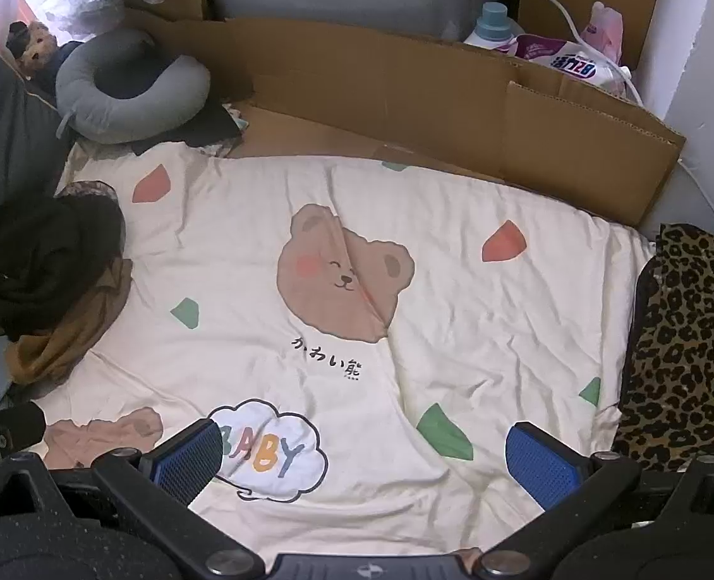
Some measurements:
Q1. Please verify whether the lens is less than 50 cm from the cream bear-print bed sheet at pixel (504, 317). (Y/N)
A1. N.

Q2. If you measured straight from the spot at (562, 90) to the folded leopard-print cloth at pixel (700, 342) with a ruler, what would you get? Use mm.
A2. Around 365 mm.

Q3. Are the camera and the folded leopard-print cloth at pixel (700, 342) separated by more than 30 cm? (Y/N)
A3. Y.

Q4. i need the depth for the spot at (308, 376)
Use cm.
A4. Around 58.9 cm.

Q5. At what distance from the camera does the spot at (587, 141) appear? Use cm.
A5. Around 54.8 cm.

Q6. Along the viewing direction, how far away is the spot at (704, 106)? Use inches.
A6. Around 16.8 in.

